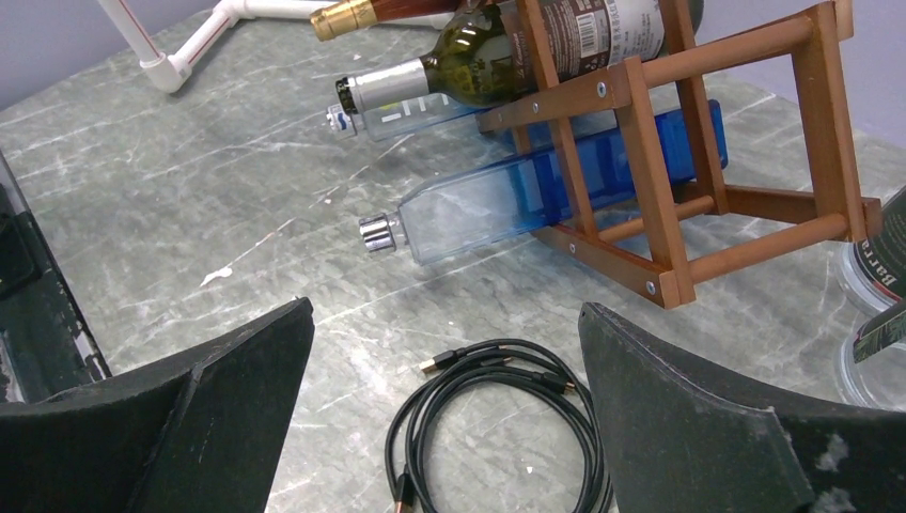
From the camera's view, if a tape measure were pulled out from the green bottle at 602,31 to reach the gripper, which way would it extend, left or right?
left
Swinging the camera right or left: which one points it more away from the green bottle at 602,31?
left
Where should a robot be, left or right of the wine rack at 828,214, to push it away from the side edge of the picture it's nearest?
right
